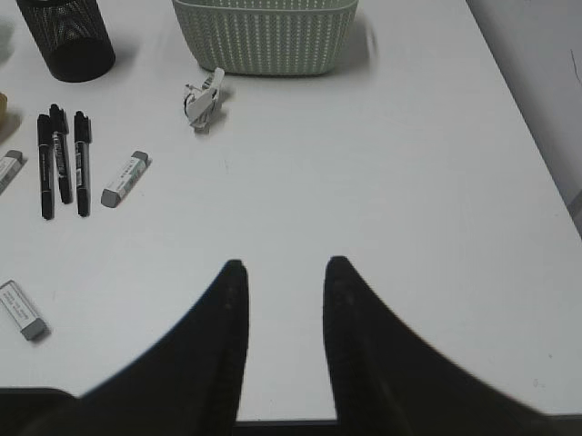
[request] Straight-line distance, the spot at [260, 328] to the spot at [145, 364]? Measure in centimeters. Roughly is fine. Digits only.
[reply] 28
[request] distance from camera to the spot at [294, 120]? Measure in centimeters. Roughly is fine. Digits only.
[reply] 49
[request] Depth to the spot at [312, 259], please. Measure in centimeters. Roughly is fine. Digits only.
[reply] 38
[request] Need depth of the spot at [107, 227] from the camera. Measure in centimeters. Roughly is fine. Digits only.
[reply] 40
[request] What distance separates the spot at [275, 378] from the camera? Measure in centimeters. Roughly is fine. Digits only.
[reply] 32
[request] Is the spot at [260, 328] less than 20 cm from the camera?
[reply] No
